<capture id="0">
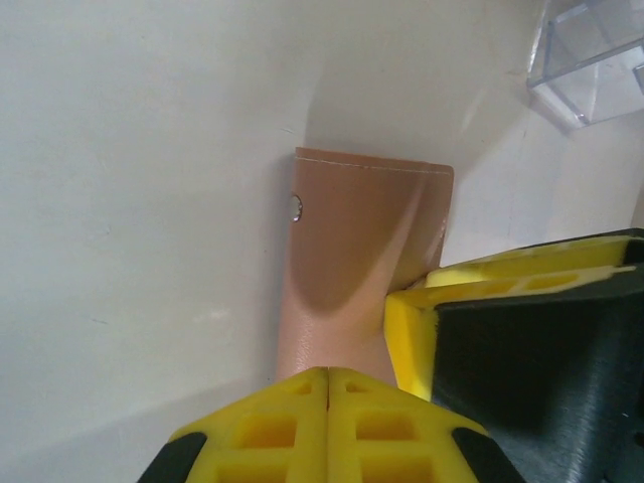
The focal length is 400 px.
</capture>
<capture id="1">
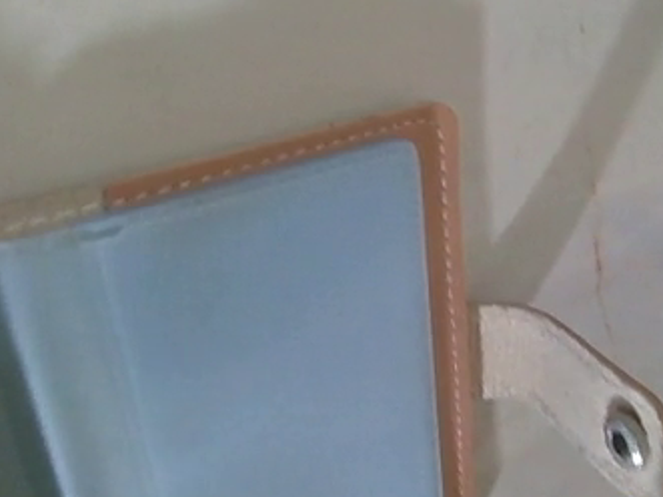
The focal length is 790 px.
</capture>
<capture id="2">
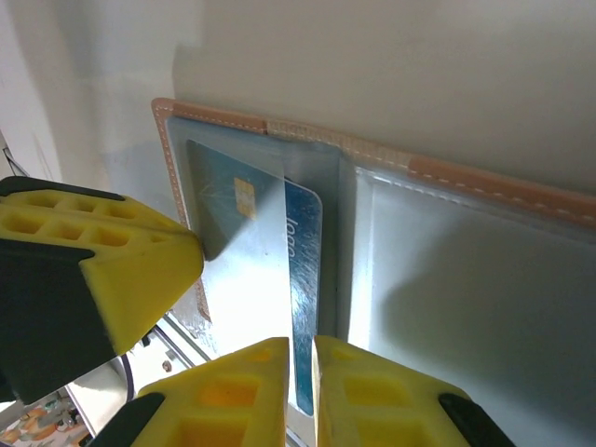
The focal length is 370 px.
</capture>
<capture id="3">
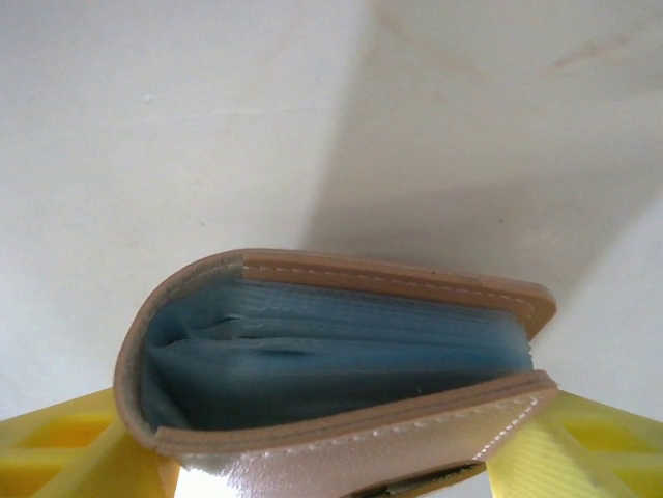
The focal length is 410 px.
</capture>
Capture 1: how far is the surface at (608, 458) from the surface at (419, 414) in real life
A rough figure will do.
approx. 33 mm
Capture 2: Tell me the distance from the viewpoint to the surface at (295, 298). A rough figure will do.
approx. 107 mm
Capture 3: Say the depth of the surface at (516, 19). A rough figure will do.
approx. 85 mm
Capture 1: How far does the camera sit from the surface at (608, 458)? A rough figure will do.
approx. 125 mm
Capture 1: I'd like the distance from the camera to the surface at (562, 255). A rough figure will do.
approx. 165 mm
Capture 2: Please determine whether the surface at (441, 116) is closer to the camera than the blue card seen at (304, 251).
yes
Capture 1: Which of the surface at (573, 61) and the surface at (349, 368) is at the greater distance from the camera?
the surface at (573, 61)
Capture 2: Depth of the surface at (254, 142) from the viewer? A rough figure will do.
approx. 97 mm
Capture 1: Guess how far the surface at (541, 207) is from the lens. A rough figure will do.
approx. 158 mm
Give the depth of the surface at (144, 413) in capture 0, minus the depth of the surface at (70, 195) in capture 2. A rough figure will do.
-34 mm
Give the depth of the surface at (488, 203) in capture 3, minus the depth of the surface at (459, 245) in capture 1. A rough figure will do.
-32 mm
